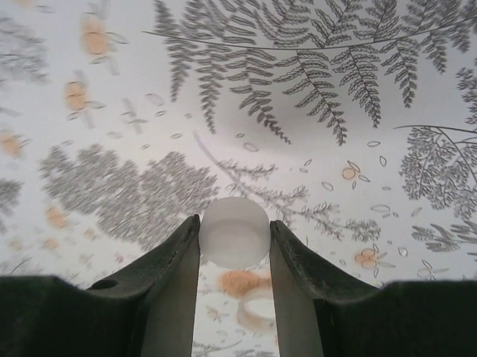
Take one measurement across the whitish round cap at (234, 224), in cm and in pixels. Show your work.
Real size ≈ 3.3 cm
Endpoints: (234, 197), (234, 269)
Size in pixels = 269 - 197 = 72 px
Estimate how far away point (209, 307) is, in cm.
26.0
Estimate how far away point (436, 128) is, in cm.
17.0
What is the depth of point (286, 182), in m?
0.197
